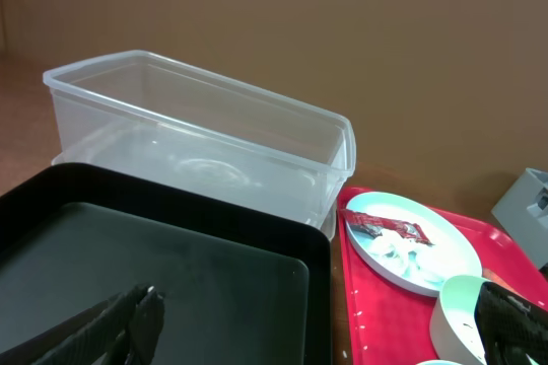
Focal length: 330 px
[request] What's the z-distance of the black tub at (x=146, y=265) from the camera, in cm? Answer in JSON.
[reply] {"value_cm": 28.7}
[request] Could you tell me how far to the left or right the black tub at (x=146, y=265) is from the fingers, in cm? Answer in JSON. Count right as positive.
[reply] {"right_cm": -15.1}
